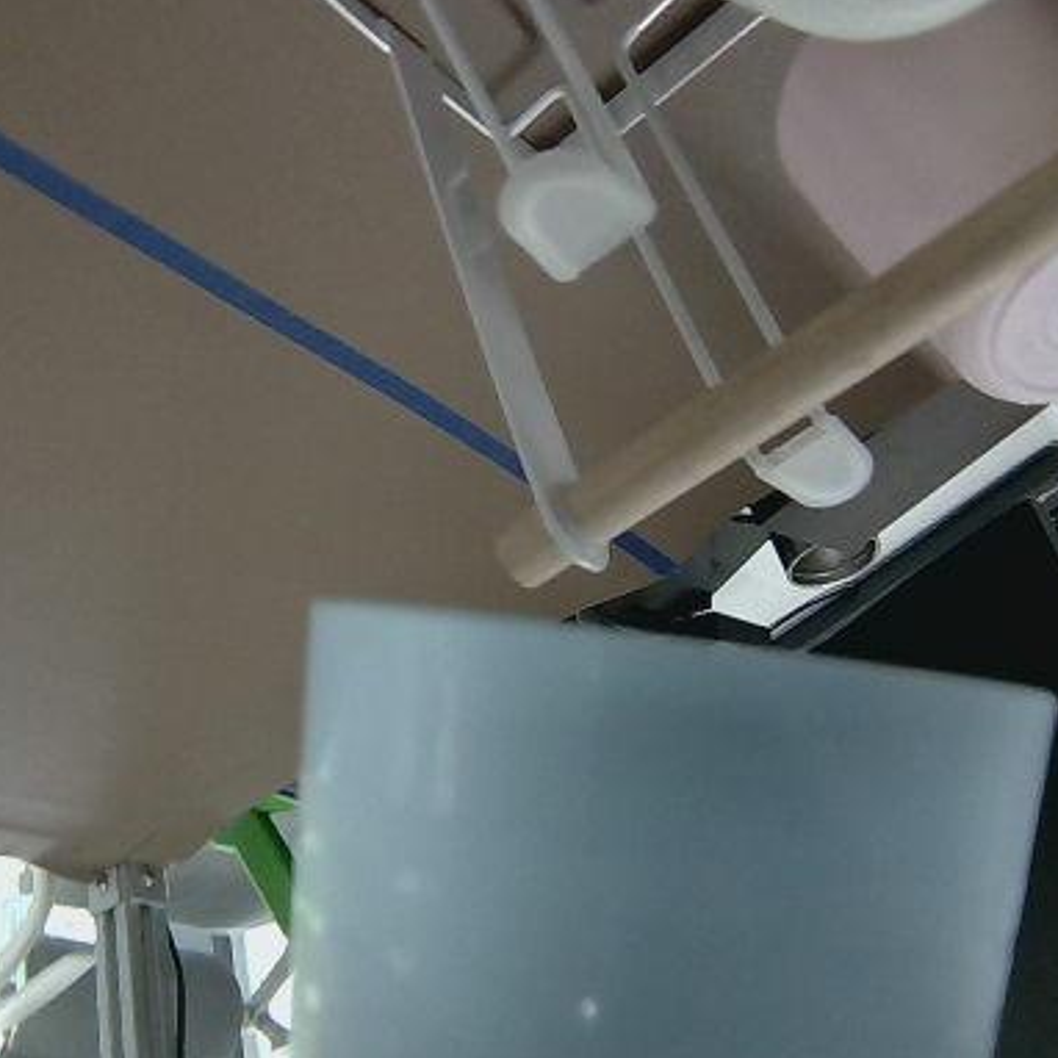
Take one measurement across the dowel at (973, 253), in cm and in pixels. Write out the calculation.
True size ≈ 1.3 cm
Endpoints: (954, 225), (998, 289)
Size in the image = √((998 − 954)² + (289 − 225)²) = 78 px
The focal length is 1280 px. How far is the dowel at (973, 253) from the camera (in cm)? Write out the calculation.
Depth = focal length × true size / size in the image = 1280 × 1.3 / 78 = 21.3 cm
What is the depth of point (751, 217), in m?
0.437
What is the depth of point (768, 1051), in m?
0.111
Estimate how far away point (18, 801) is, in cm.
66.0
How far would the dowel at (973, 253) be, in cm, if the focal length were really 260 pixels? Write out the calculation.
Depth = focal length × true size / size in the image = 260 × 1.3 / 78 = 4.3 cm
